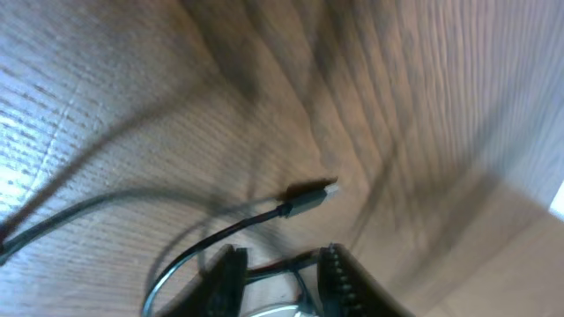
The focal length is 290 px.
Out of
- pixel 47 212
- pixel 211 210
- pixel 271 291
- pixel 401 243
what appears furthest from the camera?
pixel 401 243

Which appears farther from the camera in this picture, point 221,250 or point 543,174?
point 543,174

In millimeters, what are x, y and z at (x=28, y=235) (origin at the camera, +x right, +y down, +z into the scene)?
(-99, 30, 110)

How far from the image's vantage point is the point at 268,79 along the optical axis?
121 mm

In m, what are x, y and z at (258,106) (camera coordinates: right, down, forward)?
(-0.011, -0.023, 0.127)

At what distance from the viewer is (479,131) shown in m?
0.26

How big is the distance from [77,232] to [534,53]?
0.32 metres

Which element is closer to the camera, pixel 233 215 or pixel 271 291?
pixel 233 215

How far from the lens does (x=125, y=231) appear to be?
132 mm

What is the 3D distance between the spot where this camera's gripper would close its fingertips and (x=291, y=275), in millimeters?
165

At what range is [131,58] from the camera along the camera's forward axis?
3.61 inches

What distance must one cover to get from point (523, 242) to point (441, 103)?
87.3 cm

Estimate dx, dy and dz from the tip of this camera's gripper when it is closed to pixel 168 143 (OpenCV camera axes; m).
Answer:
(-0.046, -0.040, 0.021)

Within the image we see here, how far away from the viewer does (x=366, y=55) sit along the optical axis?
0.14 meters

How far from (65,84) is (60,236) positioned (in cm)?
6.7

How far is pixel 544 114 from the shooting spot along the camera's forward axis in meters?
0.32

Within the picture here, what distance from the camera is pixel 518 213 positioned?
631 mm

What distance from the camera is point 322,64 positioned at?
0.13m

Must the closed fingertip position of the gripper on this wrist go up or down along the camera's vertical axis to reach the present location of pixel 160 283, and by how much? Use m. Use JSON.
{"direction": "down", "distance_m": 0.039}

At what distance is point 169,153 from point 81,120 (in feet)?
0.11

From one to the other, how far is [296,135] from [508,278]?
96.0cm

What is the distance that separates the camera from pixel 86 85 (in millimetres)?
90

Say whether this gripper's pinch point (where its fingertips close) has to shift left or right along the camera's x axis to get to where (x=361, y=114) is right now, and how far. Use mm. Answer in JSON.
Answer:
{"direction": "right", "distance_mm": 46}

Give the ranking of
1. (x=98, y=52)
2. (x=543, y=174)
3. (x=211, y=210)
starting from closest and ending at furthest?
(x=98, y=52) < (x=211, y=210) < (x=543, y=174)

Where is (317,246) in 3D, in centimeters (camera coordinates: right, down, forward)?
(2.8, 7.2, 23.7)

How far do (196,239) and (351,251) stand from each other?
0.17 m
